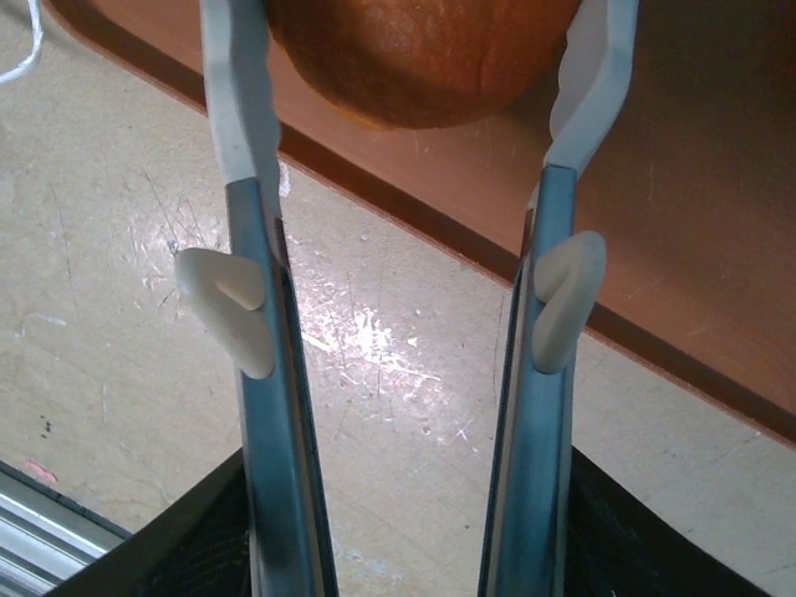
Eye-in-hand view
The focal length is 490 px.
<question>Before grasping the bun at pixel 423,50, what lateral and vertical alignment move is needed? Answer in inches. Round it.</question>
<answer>0 inches right, 3 inches up</answer>
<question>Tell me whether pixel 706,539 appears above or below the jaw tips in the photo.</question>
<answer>Below</answer>
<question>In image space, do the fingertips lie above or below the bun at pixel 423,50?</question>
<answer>Below</answer>
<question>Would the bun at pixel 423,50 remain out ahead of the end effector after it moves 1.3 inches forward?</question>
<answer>Yes</answer>
